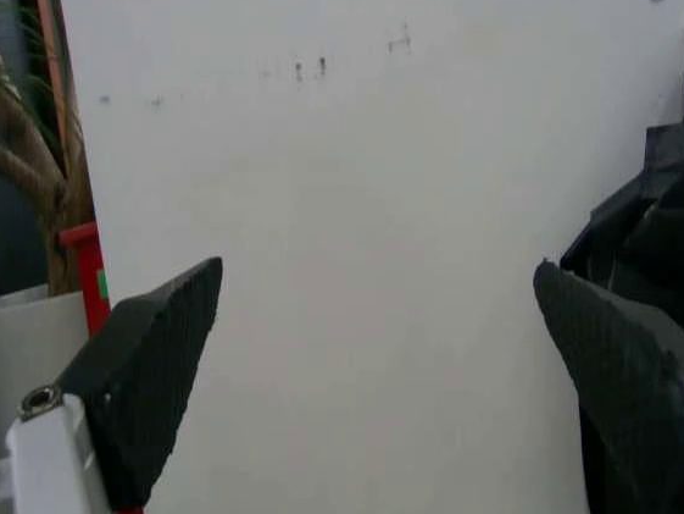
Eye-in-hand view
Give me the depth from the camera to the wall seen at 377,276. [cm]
49.9
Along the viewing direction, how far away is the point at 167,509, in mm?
557
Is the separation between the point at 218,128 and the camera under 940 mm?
yes
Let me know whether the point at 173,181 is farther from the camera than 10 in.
yes
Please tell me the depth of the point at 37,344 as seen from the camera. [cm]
74.1
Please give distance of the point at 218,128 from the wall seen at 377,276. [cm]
24.5
